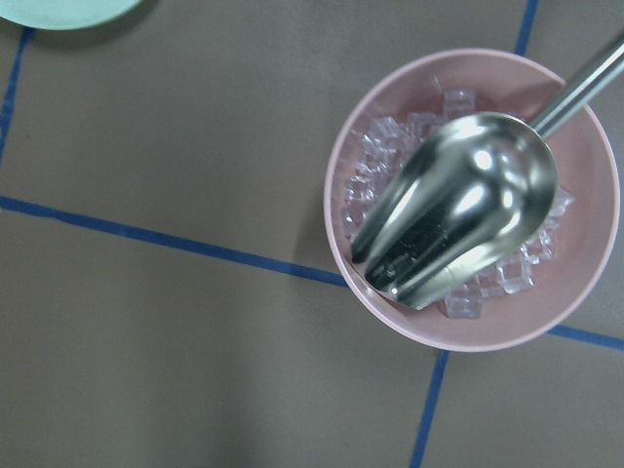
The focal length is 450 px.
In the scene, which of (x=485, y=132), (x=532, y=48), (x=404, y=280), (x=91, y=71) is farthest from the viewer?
(x=532, y=48)

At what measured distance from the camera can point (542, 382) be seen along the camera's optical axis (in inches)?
16.00

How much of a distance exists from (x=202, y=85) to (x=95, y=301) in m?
0.201

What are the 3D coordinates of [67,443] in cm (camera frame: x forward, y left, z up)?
(37.4, 20.5, -17.6)

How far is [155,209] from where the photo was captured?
37.5cm

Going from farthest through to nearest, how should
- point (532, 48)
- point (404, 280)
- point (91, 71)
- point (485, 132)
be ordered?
1. point (532, 48)
2. point (91, 71)
3. point (404, 280)
4. point (485, 132)

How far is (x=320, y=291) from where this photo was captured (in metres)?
0.388

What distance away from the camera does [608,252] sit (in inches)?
12.05

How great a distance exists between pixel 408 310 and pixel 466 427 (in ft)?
0.481

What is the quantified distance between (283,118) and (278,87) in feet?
0.087

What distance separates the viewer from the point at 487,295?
13.86 inches

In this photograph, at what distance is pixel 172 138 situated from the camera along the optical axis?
375 mm

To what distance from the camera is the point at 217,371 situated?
1.257 ft

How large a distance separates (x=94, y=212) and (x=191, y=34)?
168 millimetres

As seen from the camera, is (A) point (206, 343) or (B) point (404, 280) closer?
(B) point (404, 280)

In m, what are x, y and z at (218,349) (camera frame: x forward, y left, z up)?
(0.383, 0.080, -0.099)

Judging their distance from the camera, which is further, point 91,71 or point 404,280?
point 91,71

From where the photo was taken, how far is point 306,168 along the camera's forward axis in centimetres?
38.4

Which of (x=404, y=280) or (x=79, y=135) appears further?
(x=79, y=135)

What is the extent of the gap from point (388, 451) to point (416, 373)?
73 millimetres

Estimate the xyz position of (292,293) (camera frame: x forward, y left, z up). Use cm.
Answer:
(38.6, 1.7, -5.3)

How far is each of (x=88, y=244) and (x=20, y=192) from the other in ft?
0.222

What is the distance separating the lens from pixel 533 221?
0.303 metres
